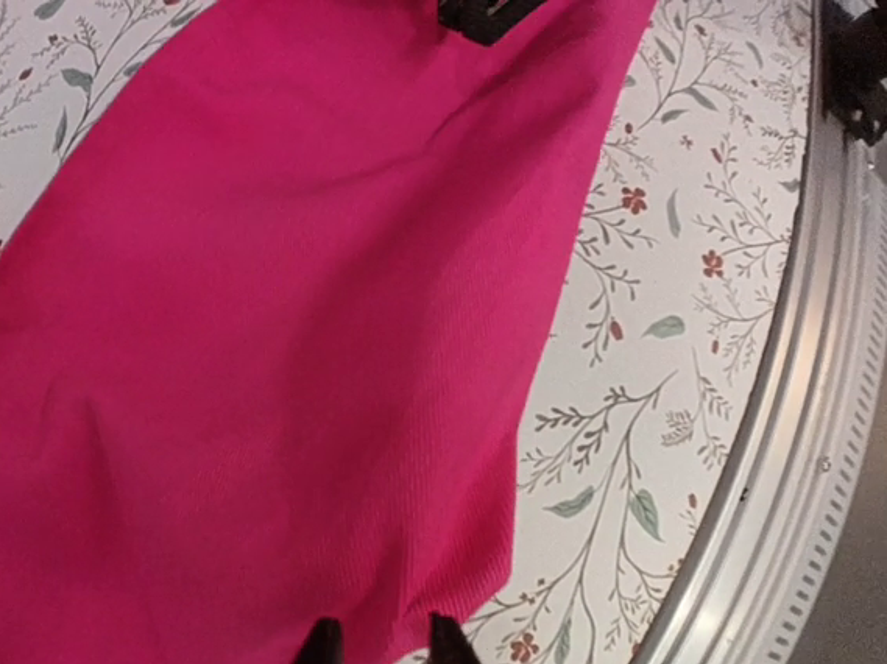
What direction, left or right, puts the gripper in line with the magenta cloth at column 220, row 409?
The magenta cloth at column 220, row 409? left.
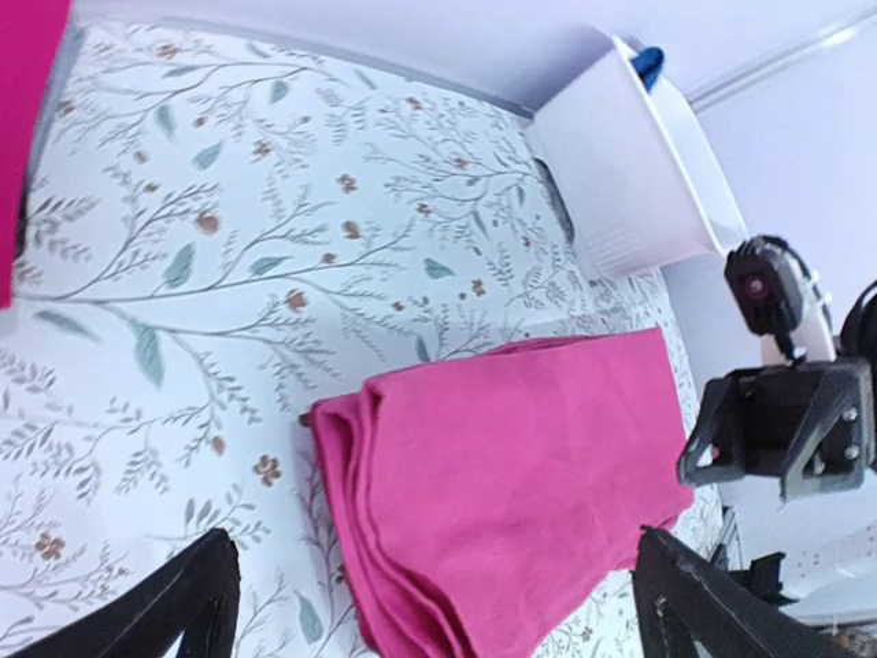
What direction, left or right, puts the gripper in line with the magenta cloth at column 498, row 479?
The magenta cloth at column 498, row 479? right.
